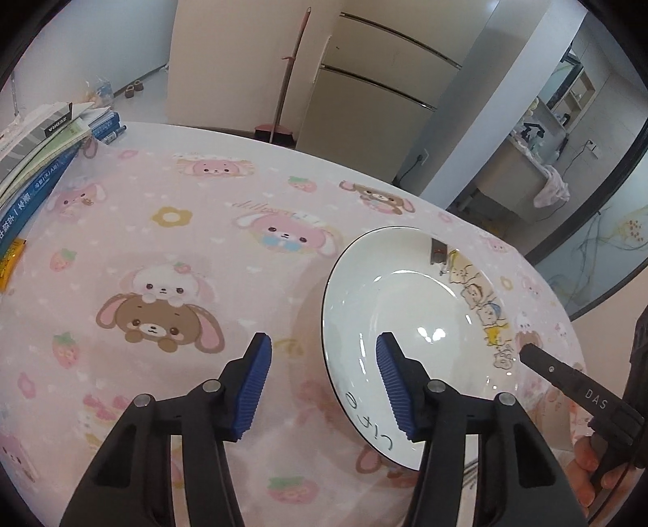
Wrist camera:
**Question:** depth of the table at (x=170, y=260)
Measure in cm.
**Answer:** Approx. 16.3 cm

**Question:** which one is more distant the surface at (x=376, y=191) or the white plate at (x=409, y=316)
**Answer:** The surface at (x=376, y=191)

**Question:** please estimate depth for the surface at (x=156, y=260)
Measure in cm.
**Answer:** Approx. 15.8 cm

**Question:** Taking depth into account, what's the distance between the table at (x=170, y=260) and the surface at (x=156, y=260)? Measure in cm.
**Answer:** Approx. 1.2 cm

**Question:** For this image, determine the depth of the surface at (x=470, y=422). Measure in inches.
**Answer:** Approx. 2.4 in

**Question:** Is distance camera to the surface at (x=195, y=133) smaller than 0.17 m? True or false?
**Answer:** False

